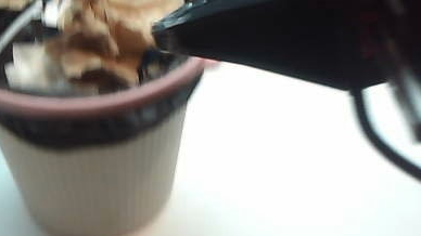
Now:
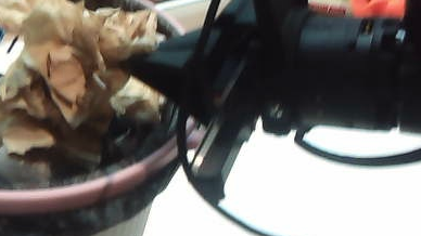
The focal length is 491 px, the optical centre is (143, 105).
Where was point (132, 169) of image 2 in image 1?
[165, 82]
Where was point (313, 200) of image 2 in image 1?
[331, 131]
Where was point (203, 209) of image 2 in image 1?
[232, 144]
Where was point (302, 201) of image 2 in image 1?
[321, 133]
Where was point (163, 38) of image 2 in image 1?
out of view
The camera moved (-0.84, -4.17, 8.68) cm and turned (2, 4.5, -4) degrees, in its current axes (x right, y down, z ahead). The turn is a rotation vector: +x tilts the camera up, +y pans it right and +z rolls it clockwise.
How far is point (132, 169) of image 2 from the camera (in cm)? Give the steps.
Same point in image 1: (165, 82)
Lens distortion: small
Corrected for the turn = (165, 82) rotated by (-2, -4.5, 4) degrees = (127, 99)
Shift in y = 99 − 169 = -70 px
Pixels from centre = 99 − 105 = -6 px
Depth = (focal length × move down − pixels from centre × move ahead) / shift = (491 × (-4.17) − (-6) × 8.68) / (-70) = (-2047.47 − (-52.08)) / (-70) = -1995.39 / (-70) = 28.5 cm
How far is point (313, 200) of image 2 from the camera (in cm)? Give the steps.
Same point in image 1: (331, 131)
Lens distortion: small
Corrected for the turn = (331, 131) rotated by (-2, -4.5, 4) degrees = (286, 159)
Shift in y = 159 − 200 = -41 px
Pixels from centre = 159 − 105 = 54 px
Depth = (focal length × move down − pixels from centre × move ahead) / shift = (491 × (-4.17) − 54 × 8.68) / (-41) = (-2047.47 − 468.72) / (-41) = -2516.19 / (-41) = 61.4 cm
